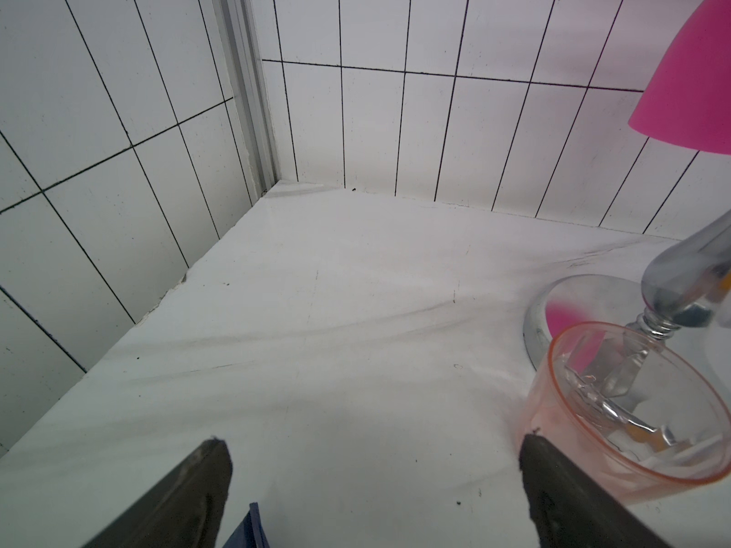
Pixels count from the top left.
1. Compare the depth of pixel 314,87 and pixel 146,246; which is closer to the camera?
pixel 146,246
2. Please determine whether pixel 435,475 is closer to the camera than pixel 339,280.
yes
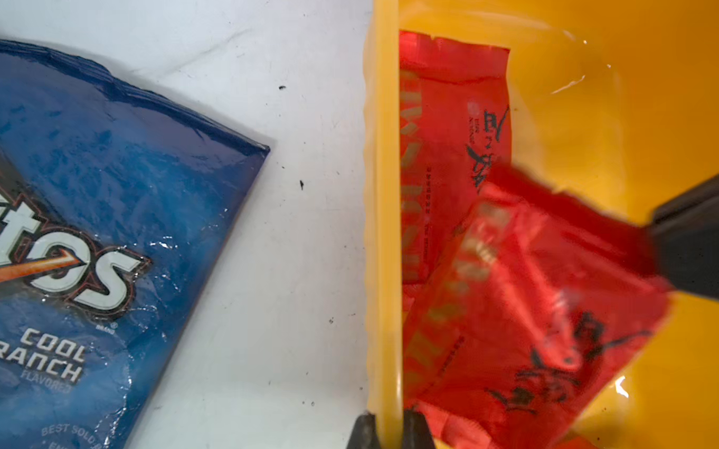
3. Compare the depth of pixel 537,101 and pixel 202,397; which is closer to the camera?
pixel 202,397
